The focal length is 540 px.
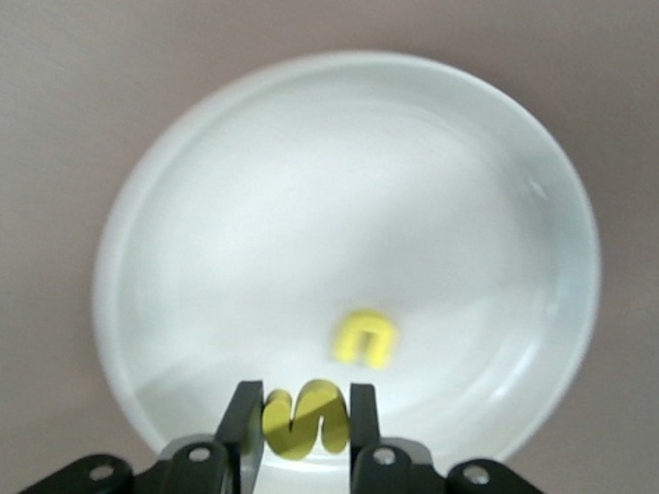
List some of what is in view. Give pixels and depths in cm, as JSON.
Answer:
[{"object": "round cream-beige plate", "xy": [173, 203], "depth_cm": 20.3}]

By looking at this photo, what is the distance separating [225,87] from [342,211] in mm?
66

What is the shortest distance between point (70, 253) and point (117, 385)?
2.20 inches

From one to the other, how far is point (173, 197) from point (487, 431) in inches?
6.80

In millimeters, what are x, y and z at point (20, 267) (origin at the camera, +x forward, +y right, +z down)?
(217, -123, 8)

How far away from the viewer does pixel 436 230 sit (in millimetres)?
225

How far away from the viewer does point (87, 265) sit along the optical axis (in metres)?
0.220

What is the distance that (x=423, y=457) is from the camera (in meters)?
0.129

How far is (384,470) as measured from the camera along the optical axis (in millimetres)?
115

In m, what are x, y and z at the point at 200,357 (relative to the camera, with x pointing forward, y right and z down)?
(0.229, -0.054, 0.046)

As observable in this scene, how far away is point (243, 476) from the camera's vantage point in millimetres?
134

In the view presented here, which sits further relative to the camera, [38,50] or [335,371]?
[335,371]

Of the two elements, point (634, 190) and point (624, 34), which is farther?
point (634, 190)

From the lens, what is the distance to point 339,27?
20.2cm

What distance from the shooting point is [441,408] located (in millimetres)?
253

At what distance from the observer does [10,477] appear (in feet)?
0.808

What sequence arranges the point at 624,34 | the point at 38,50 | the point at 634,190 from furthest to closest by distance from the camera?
the point at 634,190 > the point at 624,34 > the point at 38,50
